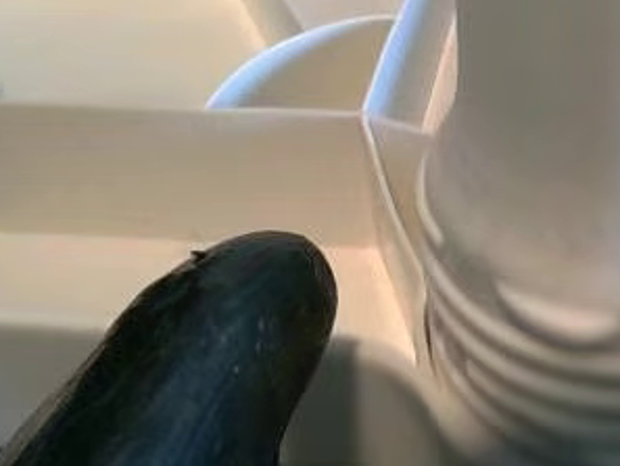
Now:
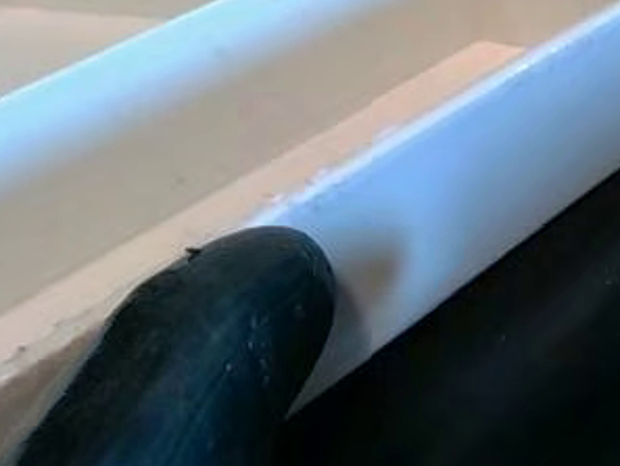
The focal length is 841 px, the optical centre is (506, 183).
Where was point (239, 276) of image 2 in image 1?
on the gripper
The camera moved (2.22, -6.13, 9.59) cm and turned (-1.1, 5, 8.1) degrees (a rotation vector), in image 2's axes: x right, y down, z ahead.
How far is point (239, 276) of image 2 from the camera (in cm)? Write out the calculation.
Match in image 1: it moves with the camera, so can't triangulate
Depth by eye ≈ 7.9 cm
